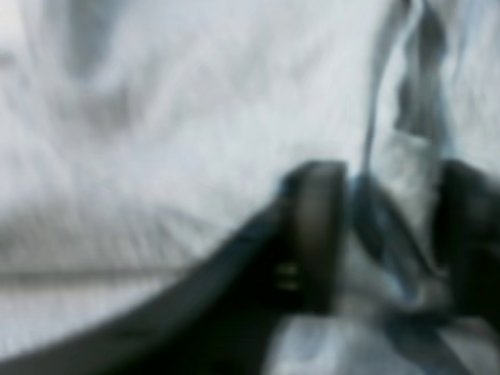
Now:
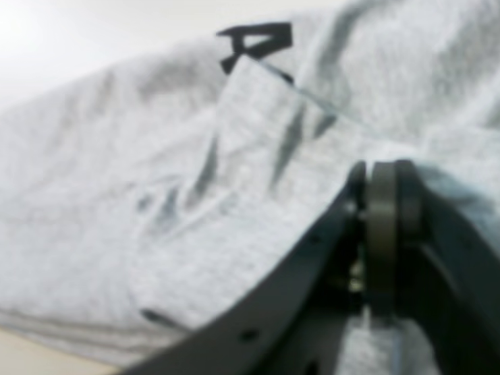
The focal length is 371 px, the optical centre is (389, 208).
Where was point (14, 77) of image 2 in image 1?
out of view
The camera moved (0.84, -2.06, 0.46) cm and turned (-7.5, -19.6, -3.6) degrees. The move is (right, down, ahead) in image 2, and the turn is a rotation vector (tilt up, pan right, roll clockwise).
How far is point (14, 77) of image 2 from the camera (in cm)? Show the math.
Same point in image 1: out of view, so can't triangulate
Depth by eye ≈ 24.0 cm
